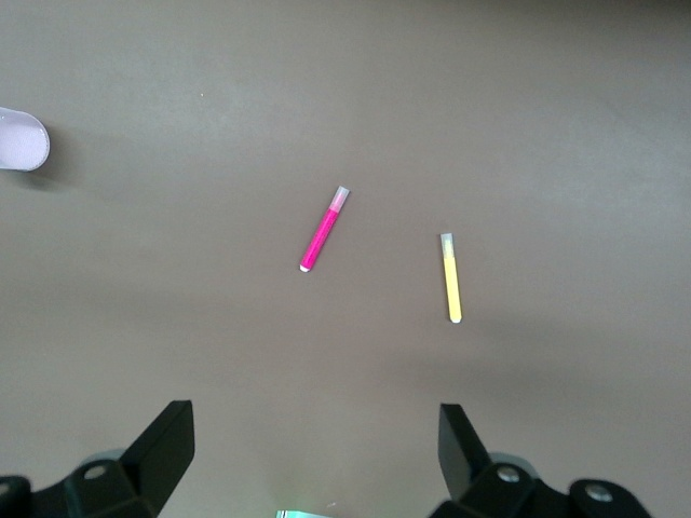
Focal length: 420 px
I want to know the distance between the gripper fingertips and the magenta pen. Use cm.
=> About 44.8 centimeters.
